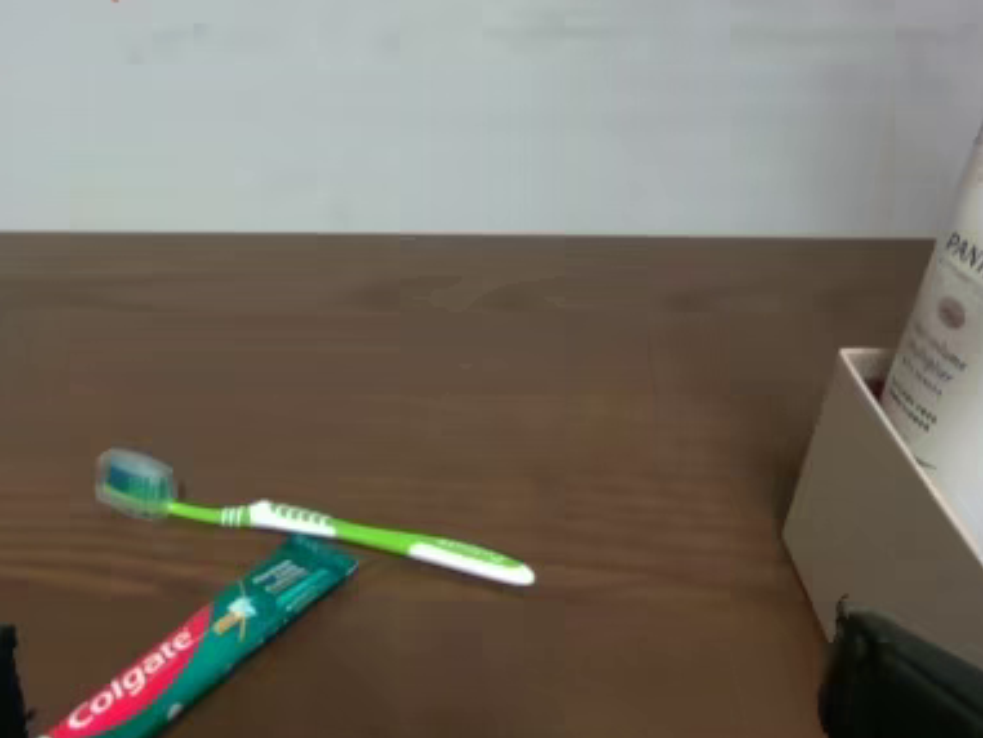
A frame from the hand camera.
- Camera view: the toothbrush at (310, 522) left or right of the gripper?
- Left
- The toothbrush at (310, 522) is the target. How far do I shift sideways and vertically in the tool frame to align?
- Left 1.6 inches, down 5.5 inches
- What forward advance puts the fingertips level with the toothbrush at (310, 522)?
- Approx. 8.4 inches
